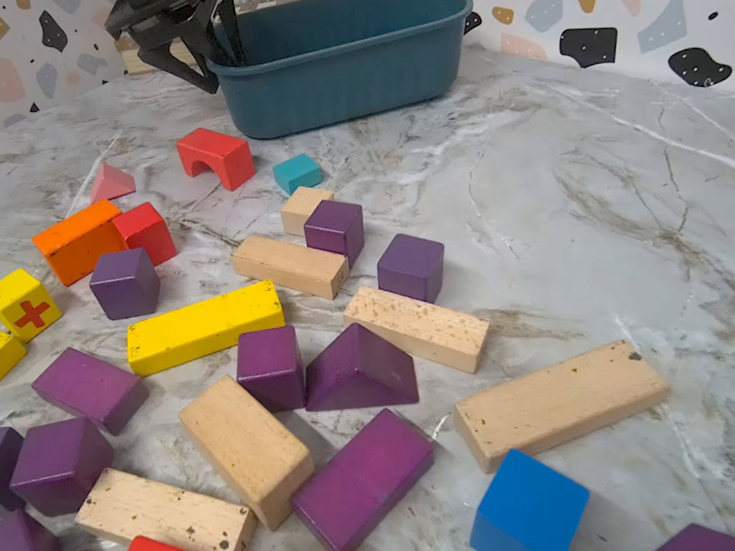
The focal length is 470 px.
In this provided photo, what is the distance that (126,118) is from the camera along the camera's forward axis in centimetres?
52.1

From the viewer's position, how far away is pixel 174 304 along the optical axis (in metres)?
0.297

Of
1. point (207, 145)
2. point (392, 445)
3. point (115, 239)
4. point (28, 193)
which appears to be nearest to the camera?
point (392, 445)

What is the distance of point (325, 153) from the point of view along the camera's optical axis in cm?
42.6

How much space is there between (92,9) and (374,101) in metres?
0.468

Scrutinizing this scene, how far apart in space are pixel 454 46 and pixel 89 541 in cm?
44.6

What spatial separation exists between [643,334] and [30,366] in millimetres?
350

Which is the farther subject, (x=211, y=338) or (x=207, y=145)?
(x=207, y=145)

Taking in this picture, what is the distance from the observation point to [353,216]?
299mm

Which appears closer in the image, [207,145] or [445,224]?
[445,224]

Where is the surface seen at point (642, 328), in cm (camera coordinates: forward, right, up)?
(26.1, 14.2, -2.7)

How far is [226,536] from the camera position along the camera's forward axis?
174 mm

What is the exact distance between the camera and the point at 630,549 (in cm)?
18.3

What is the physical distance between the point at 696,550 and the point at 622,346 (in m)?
0.084

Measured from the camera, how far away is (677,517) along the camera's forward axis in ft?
0.628

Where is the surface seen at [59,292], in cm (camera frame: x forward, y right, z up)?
(31.3, -22.1, -1.1)

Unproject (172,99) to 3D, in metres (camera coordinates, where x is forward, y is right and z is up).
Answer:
(0.549, -0.230, 0.191)

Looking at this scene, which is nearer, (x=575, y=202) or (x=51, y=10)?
(x=575, y=202)

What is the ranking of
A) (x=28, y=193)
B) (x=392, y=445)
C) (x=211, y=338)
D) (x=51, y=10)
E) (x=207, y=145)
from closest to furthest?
1. (x=392, y=445)
2. (x=211, y=338)
3. (x=207, y=145)
4. (x=28, y=193)
5. (x=51, y=10)

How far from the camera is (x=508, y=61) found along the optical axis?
0.532 m

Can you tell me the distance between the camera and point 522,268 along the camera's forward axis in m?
0.299

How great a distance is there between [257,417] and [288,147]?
295mm

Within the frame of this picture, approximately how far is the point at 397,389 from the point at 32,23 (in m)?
0.683
